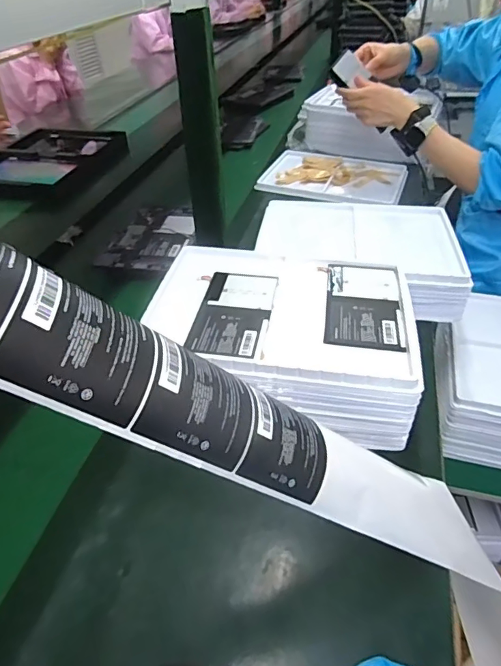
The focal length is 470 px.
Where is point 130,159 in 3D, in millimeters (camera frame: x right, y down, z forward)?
(-362, -525, 1400)

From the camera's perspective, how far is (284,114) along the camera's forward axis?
1510 millimetres

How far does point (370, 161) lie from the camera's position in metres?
1.21

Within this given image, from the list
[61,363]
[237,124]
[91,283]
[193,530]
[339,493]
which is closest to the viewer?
[61,363]

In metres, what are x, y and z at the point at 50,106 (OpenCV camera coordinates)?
(-0.836, -0.947, 1.916)

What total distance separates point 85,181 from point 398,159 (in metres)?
0.84

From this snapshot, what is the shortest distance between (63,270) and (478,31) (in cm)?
106.1

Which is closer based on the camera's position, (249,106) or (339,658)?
(339,658)

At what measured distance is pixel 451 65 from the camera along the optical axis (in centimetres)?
113.2

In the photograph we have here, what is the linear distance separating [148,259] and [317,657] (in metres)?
0.64

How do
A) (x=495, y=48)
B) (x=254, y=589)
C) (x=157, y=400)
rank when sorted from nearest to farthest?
(x=157, y=400) < (x=254, y=589) < (x=495, y=48)

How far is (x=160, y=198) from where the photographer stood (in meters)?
1.04

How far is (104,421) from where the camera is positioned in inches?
9.84

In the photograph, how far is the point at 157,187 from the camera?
107.6 centimetres

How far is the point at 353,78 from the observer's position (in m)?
0.97

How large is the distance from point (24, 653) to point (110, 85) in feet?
7.34

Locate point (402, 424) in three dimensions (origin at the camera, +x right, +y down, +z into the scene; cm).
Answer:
(16.6, 10.0, 53.3)

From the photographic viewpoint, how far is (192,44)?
2.017 feet

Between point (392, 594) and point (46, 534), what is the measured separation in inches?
13.28

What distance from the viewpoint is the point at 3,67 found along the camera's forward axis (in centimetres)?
176.1

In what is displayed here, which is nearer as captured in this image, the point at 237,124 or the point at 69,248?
the point at 69,248

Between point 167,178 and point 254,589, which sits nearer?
point 254,589

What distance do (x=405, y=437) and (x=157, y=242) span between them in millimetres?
565
